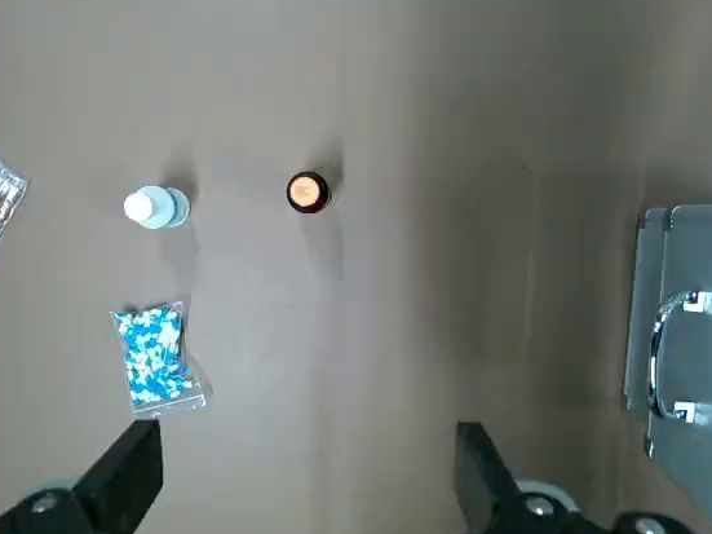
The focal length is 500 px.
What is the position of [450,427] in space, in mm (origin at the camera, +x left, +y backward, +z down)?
(-117, -627, 200)

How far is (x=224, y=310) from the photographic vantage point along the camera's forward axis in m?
0.608

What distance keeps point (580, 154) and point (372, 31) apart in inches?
11.10

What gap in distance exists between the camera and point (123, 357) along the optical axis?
0.612 meters

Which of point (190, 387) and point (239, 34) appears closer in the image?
point (239, 34)

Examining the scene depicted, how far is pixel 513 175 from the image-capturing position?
597 millimetres

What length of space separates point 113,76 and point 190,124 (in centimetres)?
10.7

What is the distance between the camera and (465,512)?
12.8cm

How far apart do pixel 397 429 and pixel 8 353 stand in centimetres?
49.7

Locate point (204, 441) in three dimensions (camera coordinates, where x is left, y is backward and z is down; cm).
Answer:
(19.1, -62.5, 22.1)

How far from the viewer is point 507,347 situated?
61.8 centimetres

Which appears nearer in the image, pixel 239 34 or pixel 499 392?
pixel 239 34

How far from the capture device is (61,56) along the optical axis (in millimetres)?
573

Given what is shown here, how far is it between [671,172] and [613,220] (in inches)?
3.40

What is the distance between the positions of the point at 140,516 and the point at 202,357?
512 mm

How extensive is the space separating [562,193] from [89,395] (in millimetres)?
631

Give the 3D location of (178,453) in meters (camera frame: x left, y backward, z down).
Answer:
(0.225, -0.626, 0.237)

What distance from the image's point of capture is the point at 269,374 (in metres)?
0.617

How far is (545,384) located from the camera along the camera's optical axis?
0.623 meters

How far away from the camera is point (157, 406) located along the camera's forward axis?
0.614m
